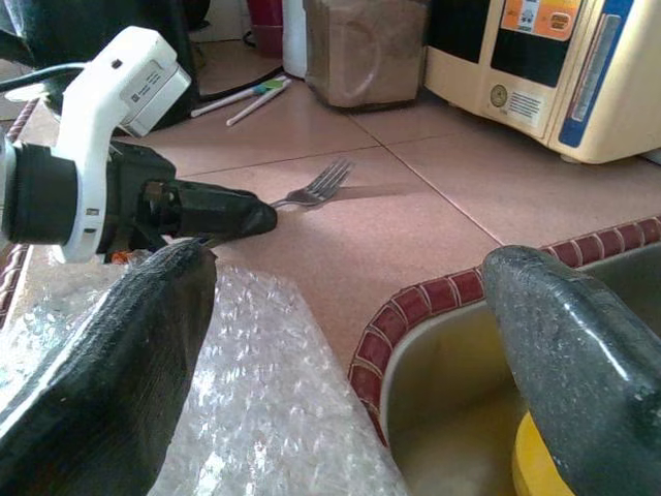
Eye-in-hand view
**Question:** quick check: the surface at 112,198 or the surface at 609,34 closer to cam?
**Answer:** The surface at 112,198.

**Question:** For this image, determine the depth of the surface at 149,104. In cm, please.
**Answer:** About 18.6 centimetres.

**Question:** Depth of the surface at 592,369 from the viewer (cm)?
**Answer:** About 6.3 centimetres.

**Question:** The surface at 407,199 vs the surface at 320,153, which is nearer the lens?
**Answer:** The surface at 407,199.

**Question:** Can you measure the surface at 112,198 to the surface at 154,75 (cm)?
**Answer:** About 6.0 centimetres.

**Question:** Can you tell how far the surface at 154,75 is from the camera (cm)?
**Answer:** About 18.2 centimetres.

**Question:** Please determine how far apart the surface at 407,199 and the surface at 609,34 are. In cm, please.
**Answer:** About 16.8 centimetres.

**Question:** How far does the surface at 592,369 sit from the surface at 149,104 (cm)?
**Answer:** About 19.2 centimetres.

